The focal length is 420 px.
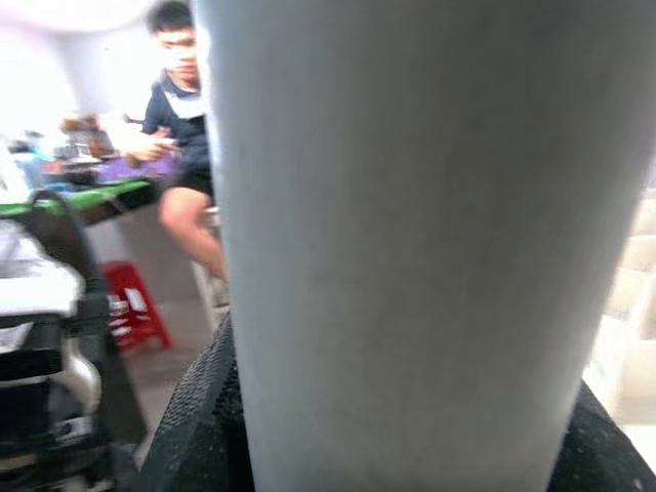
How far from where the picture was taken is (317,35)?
3.7 cm

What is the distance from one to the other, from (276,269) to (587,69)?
0.04 m

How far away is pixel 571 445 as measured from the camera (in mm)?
62

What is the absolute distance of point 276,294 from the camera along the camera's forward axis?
0.05m

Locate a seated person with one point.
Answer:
(178, 132)

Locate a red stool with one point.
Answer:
[138,309]

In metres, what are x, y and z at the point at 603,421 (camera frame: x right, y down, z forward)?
(0.043, 0.028, 0.065)

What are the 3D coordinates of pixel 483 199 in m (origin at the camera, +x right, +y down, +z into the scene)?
(0.015, -0.004, 0.039)

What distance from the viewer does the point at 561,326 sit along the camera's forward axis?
0.05 meters

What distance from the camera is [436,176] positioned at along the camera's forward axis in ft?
0.13

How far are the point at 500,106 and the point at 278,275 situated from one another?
2.9 cm

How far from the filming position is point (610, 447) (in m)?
0.06

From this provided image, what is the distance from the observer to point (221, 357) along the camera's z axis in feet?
0.23

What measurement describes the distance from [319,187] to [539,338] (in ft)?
0.10

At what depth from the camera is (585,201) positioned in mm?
41

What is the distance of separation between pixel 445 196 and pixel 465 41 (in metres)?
0.01
